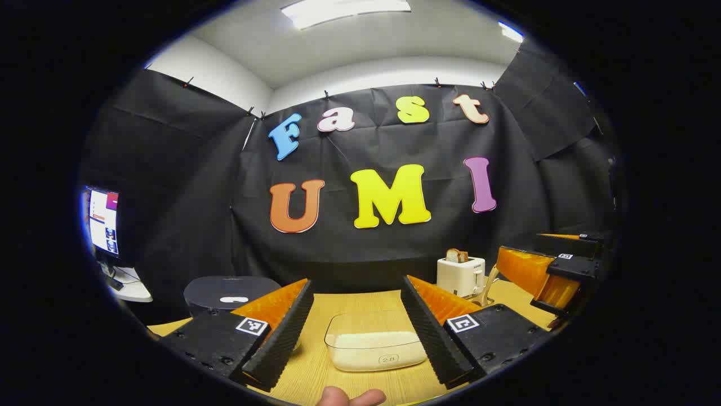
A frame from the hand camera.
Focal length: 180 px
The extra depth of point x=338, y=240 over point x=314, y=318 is 29cm.
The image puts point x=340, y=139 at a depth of 83cm.
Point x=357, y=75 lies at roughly 128cm from the camera.
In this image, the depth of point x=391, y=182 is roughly 73cm.
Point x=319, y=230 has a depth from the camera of 75cm.
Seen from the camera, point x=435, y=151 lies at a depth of 72cm.
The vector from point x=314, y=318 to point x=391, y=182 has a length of 65cm.
